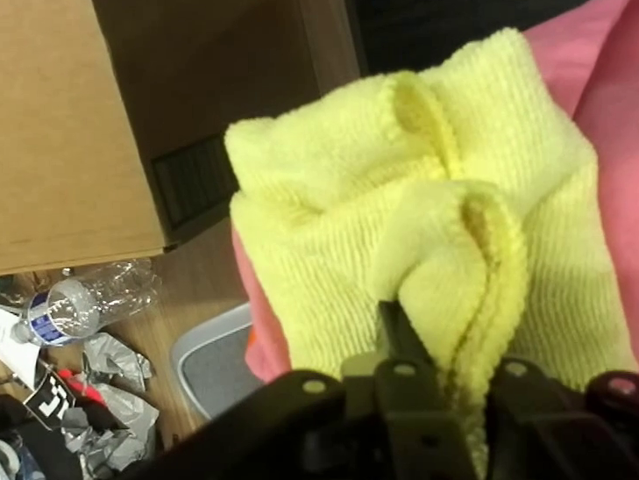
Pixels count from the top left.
Question: I'm curious how wide the plastic bottle is. Roughly is fine. Don't use digits.
Answer: seven centimetres

